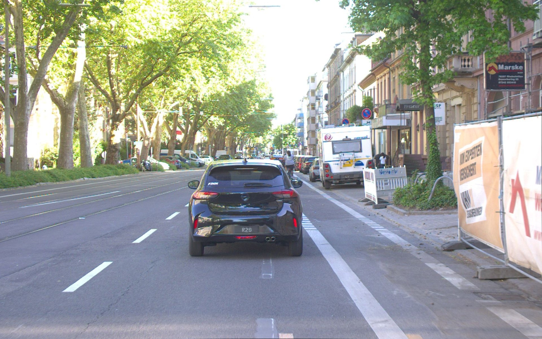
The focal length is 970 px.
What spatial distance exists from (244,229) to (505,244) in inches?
140

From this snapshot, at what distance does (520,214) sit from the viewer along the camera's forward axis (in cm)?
1155

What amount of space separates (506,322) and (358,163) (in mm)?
34583

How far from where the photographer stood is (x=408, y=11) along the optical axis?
23645mm

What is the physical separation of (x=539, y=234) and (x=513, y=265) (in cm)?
171

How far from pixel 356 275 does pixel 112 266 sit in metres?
3.41

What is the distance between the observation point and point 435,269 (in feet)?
43.7

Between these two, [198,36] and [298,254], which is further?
[198,36]

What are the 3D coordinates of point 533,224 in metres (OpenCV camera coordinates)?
(2.95, 0.64, 10.80)

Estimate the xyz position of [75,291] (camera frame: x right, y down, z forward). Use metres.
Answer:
(-2.19, 1.42, 10.96)

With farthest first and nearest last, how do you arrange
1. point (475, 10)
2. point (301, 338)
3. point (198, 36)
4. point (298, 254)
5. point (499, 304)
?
point (198, 36), point (475, 10), point (298, 254), point (499, 304), point (301, 338)

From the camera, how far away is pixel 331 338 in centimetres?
819

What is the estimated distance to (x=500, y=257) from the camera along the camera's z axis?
47.3 feet

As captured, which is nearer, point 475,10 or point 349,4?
point 475,10

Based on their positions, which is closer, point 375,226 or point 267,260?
point 267,260

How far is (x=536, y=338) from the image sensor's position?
329 inches

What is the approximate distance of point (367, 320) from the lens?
9101mm

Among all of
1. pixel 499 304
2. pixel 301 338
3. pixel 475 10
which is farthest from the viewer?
pixel 475 10

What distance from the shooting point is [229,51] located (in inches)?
3064

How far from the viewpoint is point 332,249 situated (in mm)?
15797

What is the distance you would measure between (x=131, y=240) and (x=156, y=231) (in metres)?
1.84

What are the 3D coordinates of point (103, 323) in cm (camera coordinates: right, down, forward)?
(-152, 143, 887)

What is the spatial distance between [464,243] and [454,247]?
0.17m
